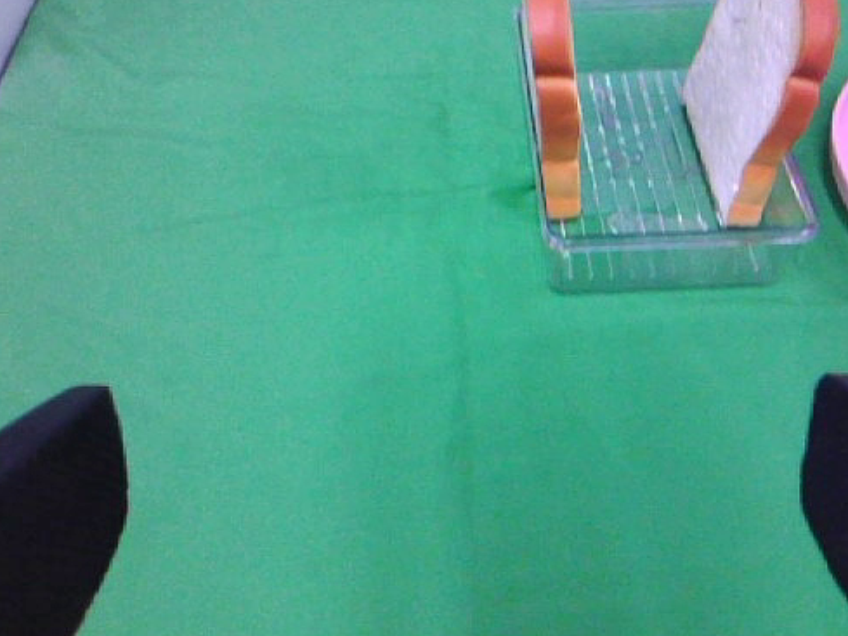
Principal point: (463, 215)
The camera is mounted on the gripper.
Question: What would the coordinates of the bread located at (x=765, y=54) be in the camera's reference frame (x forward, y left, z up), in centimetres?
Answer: 42.8, -15.0, 8.0

